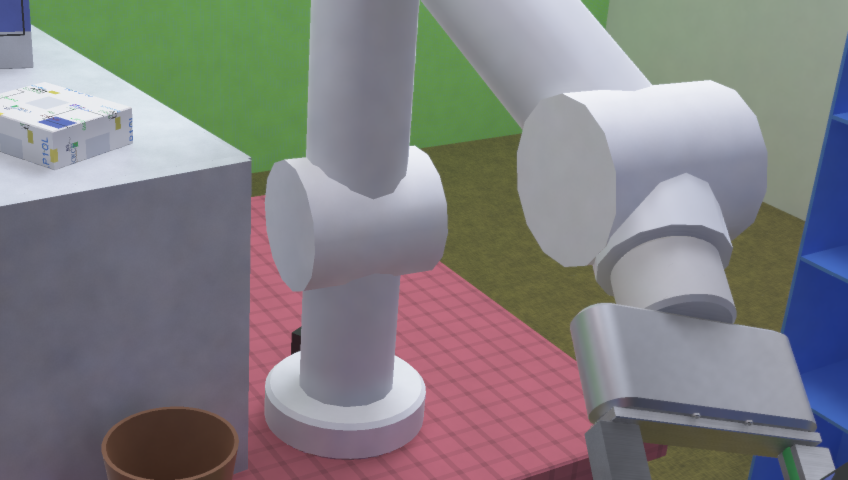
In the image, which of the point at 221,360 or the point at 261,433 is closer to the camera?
the point at 221,360

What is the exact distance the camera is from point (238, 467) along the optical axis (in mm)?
914

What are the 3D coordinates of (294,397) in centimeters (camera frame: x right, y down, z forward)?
(-10.7, 13.0, 95.8)

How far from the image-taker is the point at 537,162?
2.336ft

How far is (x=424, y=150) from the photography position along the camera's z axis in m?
4.088

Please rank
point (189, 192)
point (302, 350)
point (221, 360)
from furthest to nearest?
point (302, 350) → point (221, 360) → point (189, 192)

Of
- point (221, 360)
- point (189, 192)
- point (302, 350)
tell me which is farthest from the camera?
point (302, 350)

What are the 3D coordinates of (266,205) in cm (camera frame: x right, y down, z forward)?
(-12.7, -2.8, 93.8)

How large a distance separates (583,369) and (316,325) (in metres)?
0.368

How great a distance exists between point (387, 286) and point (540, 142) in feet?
0.839

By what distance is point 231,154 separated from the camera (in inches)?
32.48

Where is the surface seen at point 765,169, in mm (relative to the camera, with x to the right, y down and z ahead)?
(205, -42, 696)

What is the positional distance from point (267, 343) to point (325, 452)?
0.653 feet

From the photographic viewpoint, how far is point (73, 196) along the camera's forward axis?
0.740m

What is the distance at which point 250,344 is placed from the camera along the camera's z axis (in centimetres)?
110.3

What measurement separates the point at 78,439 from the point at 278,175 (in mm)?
248

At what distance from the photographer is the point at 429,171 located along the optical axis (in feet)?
2.981

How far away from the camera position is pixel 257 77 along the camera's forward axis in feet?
11.960

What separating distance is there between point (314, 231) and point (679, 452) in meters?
1.780

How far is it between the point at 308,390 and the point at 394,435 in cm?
8.1

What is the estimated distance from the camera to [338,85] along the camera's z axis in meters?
0.844

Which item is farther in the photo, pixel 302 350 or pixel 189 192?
pixel 302 350
